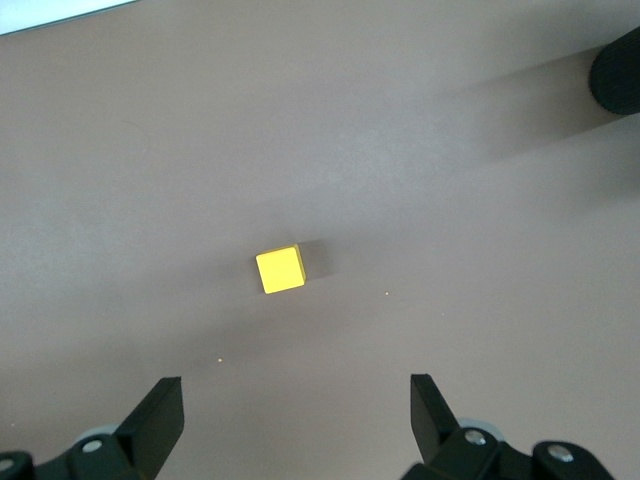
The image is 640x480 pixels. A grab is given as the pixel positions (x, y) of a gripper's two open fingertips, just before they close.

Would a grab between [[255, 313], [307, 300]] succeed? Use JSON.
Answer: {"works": false, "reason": "misses"}

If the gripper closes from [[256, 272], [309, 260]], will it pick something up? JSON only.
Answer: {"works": true}

